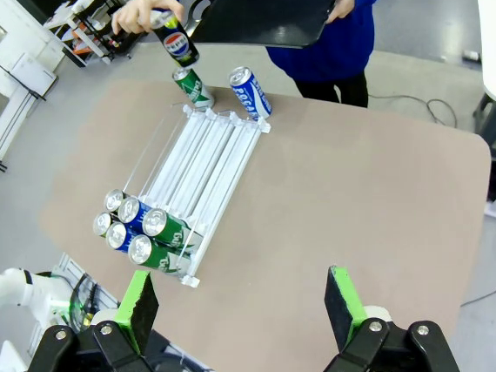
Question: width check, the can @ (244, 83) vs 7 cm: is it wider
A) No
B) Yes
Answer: A

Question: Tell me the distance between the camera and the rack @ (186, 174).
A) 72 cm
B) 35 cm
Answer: A

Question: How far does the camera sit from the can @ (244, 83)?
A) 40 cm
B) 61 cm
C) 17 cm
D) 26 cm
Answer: B

